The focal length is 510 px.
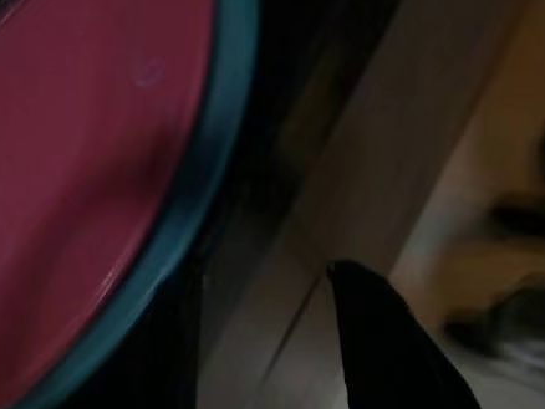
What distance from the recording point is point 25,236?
126 mm

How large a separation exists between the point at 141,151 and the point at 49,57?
4.9cm

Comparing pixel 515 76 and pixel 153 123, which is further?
pixel 515 76

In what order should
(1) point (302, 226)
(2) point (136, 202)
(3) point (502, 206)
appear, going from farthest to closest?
1. (3) point (502, 206)
2. (1) point (302, 226)
3. (2) point (136, 202)

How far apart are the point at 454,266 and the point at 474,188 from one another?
0.137 m

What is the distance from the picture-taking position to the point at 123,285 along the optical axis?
109 mm

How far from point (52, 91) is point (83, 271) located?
5.6cm

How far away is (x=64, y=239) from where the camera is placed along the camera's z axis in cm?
12.1

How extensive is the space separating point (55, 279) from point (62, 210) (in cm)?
2.0

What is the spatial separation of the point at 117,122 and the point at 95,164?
0.039ft

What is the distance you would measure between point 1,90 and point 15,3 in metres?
0.027

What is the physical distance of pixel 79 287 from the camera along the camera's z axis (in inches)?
4.31

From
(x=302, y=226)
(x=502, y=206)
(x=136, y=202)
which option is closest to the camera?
(x=136, y=202)

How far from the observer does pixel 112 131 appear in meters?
0.124

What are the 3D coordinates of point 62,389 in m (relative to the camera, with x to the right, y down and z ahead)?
(-0.046, 0.041, 0.107)

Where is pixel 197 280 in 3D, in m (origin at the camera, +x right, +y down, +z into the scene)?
(-0.015, 0.015, 0.096)

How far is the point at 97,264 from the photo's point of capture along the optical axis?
109 mm

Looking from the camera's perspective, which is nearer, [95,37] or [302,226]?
[95,37]

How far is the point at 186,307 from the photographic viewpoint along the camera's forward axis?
0.288 feet

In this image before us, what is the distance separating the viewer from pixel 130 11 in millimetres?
132

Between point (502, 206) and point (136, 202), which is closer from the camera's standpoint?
point (136, 202)

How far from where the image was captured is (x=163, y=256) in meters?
0.111

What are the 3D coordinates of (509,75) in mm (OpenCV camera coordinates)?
(401, -220, 895)
